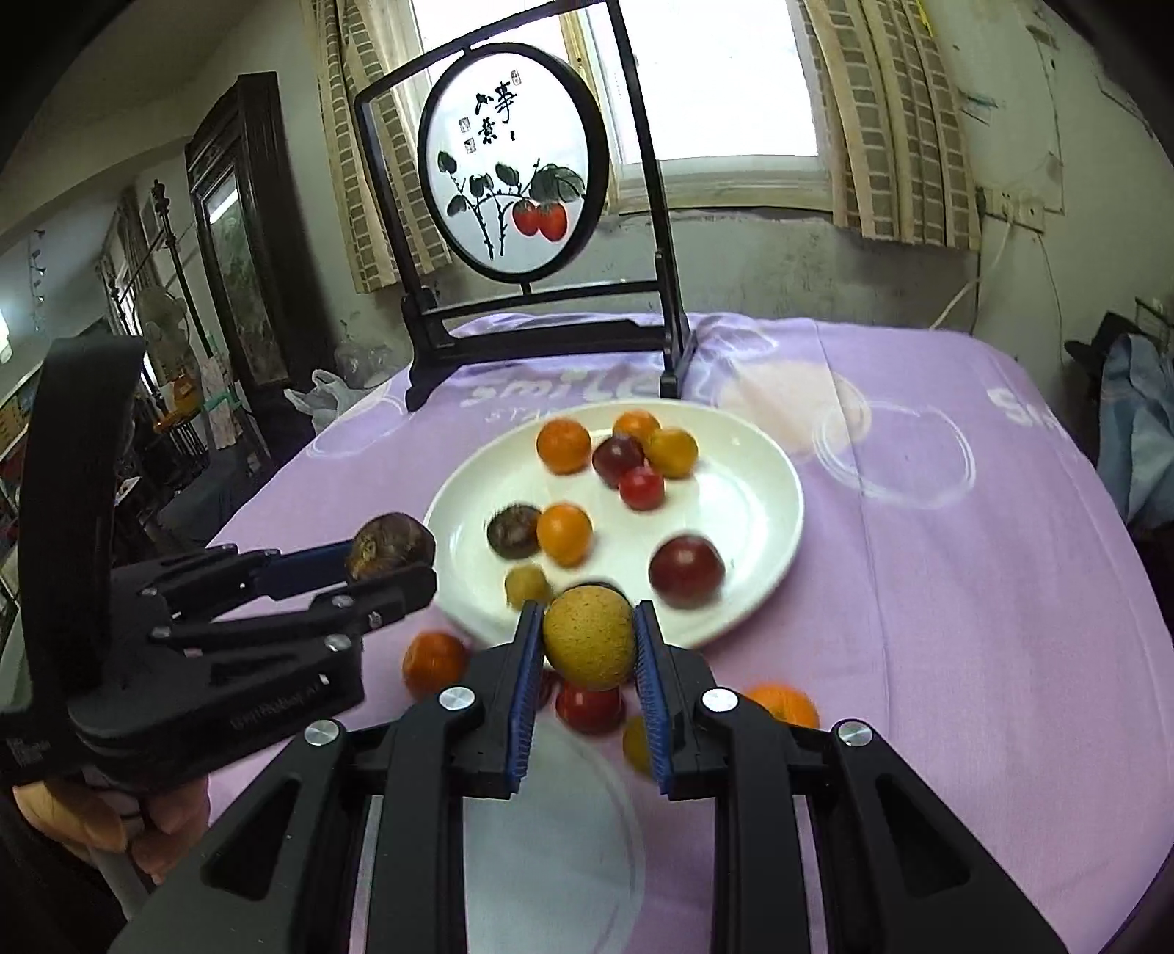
(1) Is the orange at (564, 528) more than 2.2 cm in width?
Options: Yes | No
Solution: Yes
(2) In relation to the white ceramic plate at (743, 494), is the orange at (564, 528) right or left in the image?
Options: right | left
Solution: left
(3) Hey, how would you shift the orange at (564, 528) so it ends up where the green-yellow fruit at (588, 634) is? Use the camera's left/right, up/down and forward/back.
Solution: 1.5 cm to the right / 1.6 cm down / 16.6 cm back
(4) To get to the white ceramic plate at (743, 494), which way along the depth axis does the green-yellow fruit at (588, 634) move, closer to the camera or farther from it?
Options: farther | closer
Solution: farther
